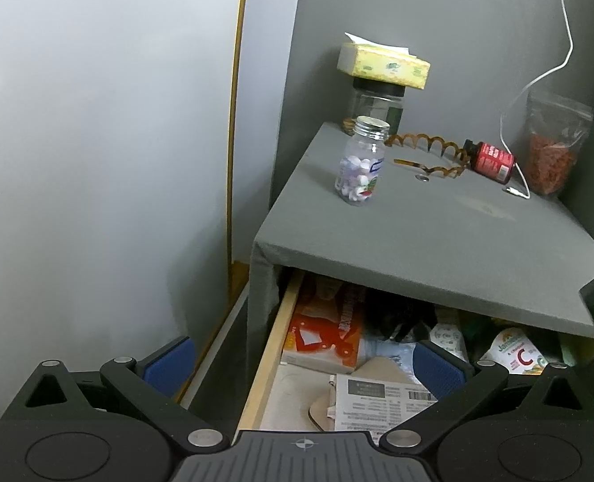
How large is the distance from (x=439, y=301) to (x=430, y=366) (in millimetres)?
156

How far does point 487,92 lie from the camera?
52.1 cm

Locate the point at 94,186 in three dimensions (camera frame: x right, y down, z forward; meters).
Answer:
(-0.167, -0.047, 0.236)

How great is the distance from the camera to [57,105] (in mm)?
170

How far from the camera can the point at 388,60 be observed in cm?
44.9

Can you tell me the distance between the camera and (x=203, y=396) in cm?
56.5

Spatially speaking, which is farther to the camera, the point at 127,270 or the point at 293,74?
the point at 293,74

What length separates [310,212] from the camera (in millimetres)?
313

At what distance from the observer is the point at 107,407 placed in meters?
0.078

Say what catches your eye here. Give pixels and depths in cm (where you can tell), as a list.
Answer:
- clear pill bottle (363, 161)
- dark red bottle (491, 160): 49.4 cm
- brown wavy hairband (446, 171): 46.0 cm

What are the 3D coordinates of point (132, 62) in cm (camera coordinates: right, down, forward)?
(-14.1, -15.6, 23.2)

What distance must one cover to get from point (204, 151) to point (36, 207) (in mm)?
265

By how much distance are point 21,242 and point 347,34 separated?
56.3cm

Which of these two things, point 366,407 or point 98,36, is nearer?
point 98,36

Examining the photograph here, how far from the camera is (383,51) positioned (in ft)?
1.456

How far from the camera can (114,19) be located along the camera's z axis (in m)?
0.187

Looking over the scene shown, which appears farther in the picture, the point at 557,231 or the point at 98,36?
the point at 557,231

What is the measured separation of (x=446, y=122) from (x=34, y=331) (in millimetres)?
692
